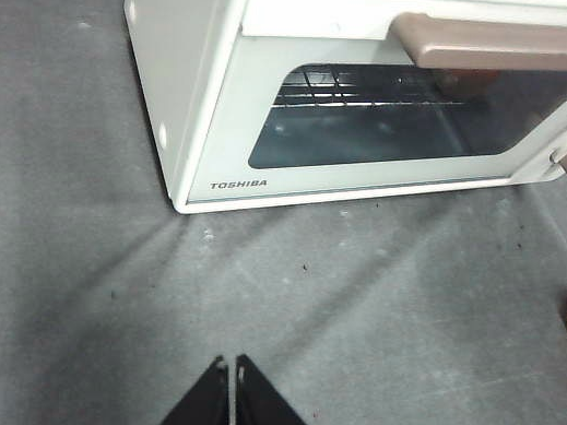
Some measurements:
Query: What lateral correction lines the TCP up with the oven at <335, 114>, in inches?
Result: Right: 4 in.
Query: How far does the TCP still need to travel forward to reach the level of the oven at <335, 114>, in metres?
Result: 0.34 m.
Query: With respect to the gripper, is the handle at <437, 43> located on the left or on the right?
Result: Right.
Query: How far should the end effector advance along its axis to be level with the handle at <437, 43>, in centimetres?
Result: 13 cm.
